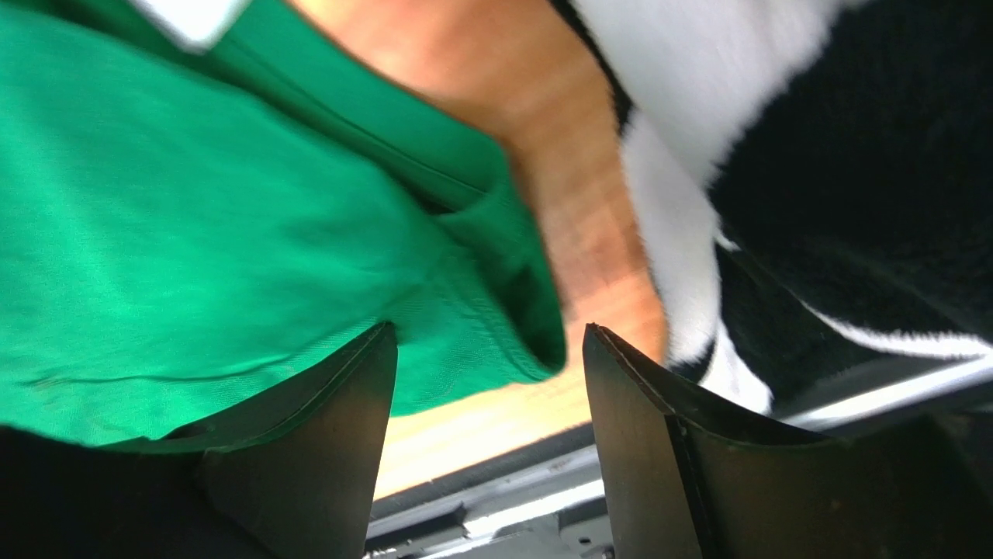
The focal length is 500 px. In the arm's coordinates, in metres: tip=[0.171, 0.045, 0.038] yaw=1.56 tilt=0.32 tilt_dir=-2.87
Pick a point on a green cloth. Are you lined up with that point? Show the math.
Green cloth: pixel (257, 208)
Going straight down, the gripper lands at: (495, 290)
Offset right in the image: about -0.077 m
Offset up in the image: about 0.028 m
Image right, in the arm's axes = (cos(yaw), sin(yaw)) = (cos(1.56), sin(1.56)) = (0.011, 1.000)
Image up, in the arm's axes = (-sin(yaw), cos(yaw)) = (-1.000, 0.011)
Move = offset right * image right + offset up * image up = -0.077 * (0.011, 1.000) + 0.028 * (-1.000, 0.011) = (-0.029, -0.077) m
Target = tip + move = (0.171, 0.045) + (-0.029, -0.077) = (0.142, -0.032) m
Length of the move = sqrt((-0.029)^2 + (-0.077)^2) = 0.082 m
Lined up (within 0.02 m)? 0.082 >= 0.02, so no
